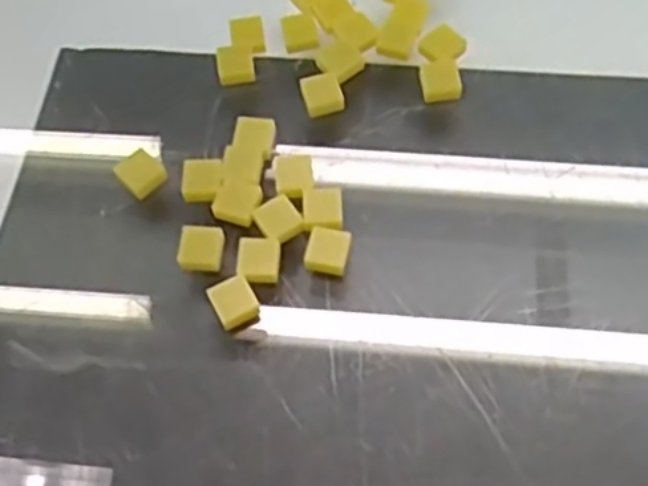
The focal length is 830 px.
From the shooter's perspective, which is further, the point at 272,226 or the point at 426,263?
the point at 426,263

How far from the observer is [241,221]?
0.220 metres

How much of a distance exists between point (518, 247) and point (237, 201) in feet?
2.843

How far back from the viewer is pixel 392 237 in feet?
3.452

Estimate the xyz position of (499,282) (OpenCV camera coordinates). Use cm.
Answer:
(22.3, 5.0, 105.8)

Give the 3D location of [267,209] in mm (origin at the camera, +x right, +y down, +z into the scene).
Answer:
(-15, -9, 220)

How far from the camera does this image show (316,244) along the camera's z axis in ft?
0.701

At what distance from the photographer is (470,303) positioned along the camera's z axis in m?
1.068

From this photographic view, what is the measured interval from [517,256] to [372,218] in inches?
7.38

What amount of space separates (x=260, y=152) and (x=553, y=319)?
879 millimetres

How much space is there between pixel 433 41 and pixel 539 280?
845mm

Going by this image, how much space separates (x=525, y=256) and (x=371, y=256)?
0.193 m

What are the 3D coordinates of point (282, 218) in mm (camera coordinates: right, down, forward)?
(-11, -6, 219)

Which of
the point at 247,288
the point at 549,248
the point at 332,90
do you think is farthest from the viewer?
the point at 549,248

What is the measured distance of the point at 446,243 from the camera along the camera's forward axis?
1053mm

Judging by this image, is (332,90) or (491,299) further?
(491,299)

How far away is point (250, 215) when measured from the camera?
8.67 inches

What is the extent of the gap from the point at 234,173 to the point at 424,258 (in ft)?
2.777

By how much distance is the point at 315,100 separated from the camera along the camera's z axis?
0.238 metres

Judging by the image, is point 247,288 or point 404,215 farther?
point 404,215

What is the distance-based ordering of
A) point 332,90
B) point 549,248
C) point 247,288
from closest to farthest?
point 247,288
point 332,90
point 549,248

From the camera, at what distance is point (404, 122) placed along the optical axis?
4.354 feet

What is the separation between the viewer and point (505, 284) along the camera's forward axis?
1.058m
